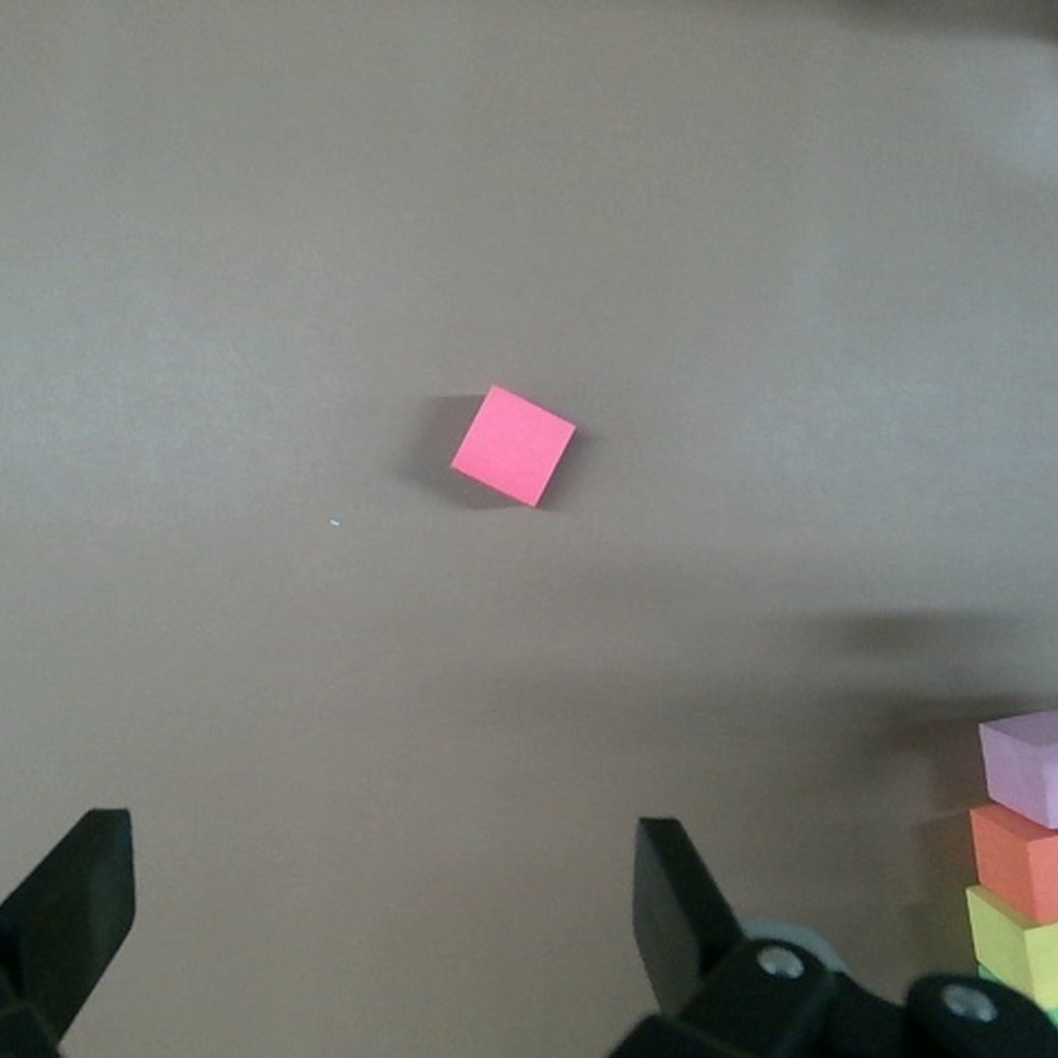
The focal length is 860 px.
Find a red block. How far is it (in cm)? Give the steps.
Pixel: (1045, 869)
Edge pixels: (1043, 826), (1052, 923)
Size in the image = √((1052 - 1043)² + (923 - 826)²) = 97 px
Actual size ≈ 6.9 cm
Depth = focal length × actual size / size in the image = 860 × 6.9 / 97 = 61.2 cm
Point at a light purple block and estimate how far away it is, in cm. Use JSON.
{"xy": [1054, 765], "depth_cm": 57.9}
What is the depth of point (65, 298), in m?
0.591
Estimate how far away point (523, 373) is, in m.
0.606
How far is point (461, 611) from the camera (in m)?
0.617
